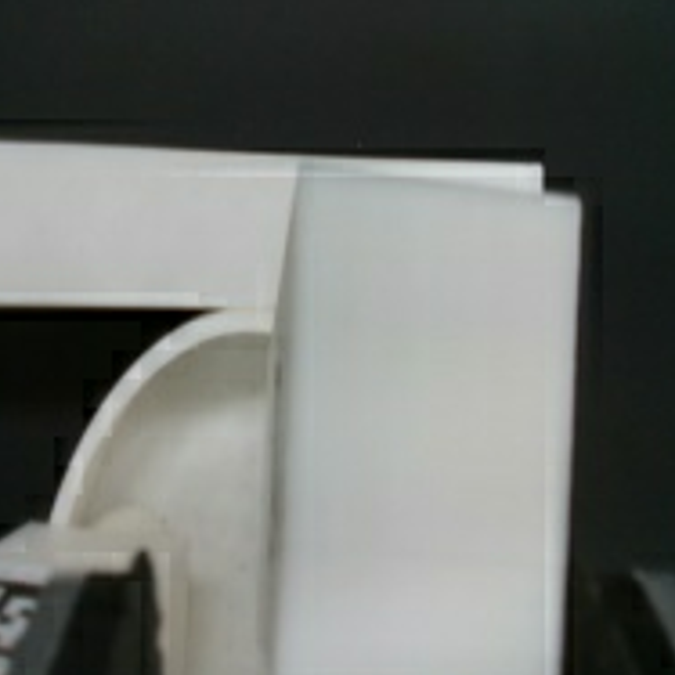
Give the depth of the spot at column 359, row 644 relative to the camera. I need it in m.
about 0.067 metres
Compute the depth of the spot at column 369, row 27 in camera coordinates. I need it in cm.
about 16.0 centimetres
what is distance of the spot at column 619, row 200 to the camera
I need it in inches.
about 6.8 inches
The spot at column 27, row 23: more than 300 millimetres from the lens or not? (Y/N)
N
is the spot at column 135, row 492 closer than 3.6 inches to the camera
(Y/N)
N
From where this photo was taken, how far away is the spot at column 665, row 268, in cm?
about 17.5 centimetres
